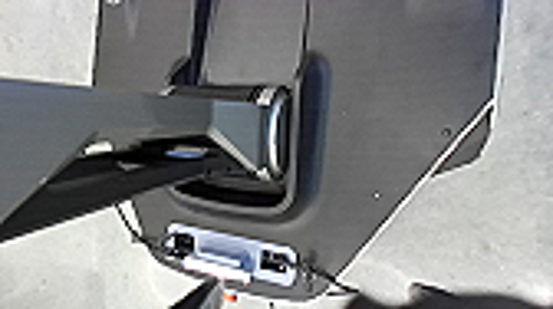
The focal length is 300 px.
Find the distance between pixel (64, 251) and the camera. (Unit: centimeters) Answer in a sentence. It's about 106.3 cm away.
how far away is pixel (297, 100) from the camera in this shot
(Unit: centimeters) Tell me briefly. 36.2 cm from the camera.
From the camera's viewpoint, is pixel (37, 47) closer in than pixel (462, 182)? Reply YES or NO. NO
